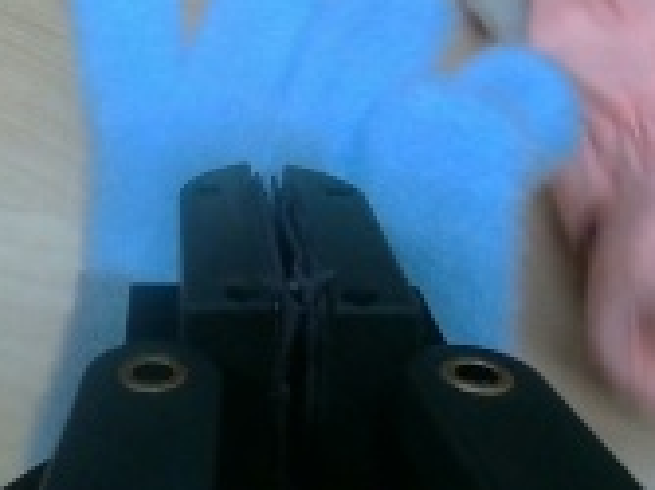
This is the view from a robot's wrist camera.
If you measured straight from the spot at (56, 386) to the blue glove at (292, 68) with a ruler, what would you get?
A) 8.7 cm
B) 17.8 cm
-> A
Measure the straight-line distance from the spot at (245, 433) to the spot at (539, 21).
A) 33.7 cm
B) 16.2 cm
C) 7.8 cm
-> B
How far off is the spot at (37, 397) from the spot at (21, 425), in cm?
-> 0.7 cm
What is the Euclidean distance between the spot at (402, 397) and the spot at (543, 307)?
A) 9.8 cm
B) 14.1 cm
-> B
The spot at (245, 433) and the blue glove at (292, 68): which of them is farther from the lens?
A) the blue glove at (292, 68)
B) the spot at (245, 433)
-> A
From the camera, how far is the spot at (543, 307)?
A) 11.3 cm
B) 71.4 cm
C) 20.9 cm
D) 38.6 cm
-> C
